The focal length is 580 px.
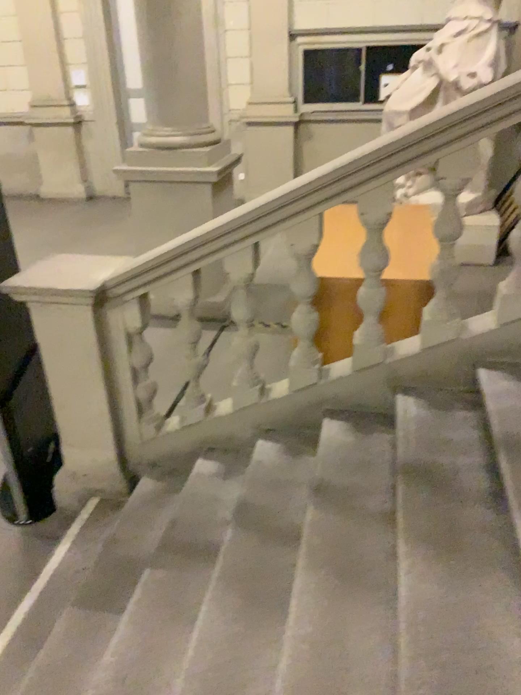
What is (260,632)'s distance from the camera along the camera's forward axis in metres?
1.73

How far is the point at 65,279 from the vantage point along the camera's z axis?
2484 millimetres

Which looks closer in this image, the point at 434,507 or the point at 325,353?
the point at 434,507

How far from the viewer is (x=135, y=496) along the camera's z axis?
271cm

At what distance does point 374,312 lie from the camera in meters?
2.39

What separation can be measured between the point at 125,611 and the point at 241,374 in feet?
3.61

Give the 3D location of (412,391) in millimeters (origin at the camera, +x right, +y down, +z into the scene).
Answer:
(634, 211, 2396)

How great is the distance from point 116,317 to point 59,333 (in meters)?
0.28

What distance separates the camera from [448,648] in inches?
53.4

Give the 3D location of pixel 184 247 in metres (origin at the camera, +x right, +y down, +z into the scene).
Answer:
(-0.30, -0.38, 2.36)

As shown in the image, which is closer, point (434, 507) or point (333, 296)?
point (434, 507)

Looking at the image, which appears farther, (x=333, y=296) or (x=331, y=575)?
(x=333, y=296)

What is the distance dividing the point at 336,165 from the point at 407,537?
1.28 m

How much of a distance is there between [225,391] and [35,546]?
1.22m

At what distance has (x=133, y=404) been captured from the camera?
288 centimetres

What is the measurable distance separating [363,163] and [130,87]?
3264 mm

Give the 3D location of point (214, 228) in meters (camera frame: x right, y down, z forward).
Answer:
(-0.18, -0.45, 2.30)

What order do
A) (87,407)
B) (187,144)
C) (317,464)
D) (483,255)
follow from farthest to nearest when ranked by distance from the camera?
(187,144) → (87,407) → (317,464) → (483,255)

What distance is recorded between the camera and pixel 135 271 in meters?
2.44

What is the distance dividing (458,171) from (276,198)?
66cm

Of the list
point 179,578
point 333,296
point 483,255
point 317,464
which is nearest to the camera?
point 179,578

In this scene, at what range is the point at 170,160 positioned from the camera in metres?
4.71

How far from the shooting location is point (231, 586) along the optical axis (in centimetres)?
188
